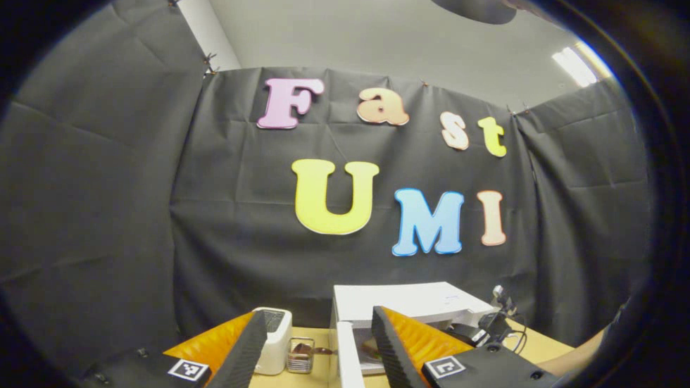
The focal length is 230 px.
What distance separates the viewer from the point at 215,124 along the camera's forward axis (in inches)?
33.42

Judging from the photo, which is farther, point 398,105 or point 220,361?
point 398,105

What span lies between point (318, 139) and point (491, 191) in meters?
0.940

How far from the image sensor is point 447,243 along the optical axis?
0.941m

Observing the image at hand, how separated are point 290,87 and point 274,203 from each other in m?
0.674

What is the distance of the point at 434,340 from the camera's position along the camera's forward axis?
92 millimetres

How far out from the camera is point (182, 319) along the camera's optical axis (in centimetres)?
61.7

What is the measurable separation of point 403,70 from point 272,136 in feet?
6.311

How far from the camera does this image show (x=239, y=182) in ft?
2.683

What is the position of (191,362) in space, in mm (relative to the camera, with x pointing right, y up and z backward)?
(-65, -84, -53)

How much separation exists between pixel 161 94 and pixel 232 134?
390 mm

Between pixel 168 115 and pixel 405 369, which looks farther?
pixel 168 115

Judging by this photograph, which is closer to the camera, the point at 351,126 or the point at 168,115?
the point at 168,115

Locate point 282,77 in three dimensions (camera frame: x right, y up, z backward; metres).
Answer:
(-0.301, 0.710, -1.008)

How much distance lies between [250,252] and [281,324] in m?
0.350

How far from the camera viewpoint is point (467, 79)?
73.16 inches

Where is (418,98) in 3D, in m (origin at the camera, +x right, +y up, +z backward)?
(0.411, 0.586, -1.079)

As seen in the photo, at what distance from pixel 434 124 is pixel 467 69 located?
1.522m

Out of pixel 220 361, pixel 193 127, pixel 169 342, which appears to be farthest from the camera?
pixel 193 127

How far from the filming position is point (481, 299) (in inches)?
35.11

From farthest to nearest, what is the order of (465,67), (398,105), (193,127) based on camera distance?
1. (465,67)
2. (398,105)
3. (193,127)

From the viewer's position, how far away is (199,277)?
2.267 ft

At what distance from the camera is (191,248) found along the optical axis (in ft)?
2.315
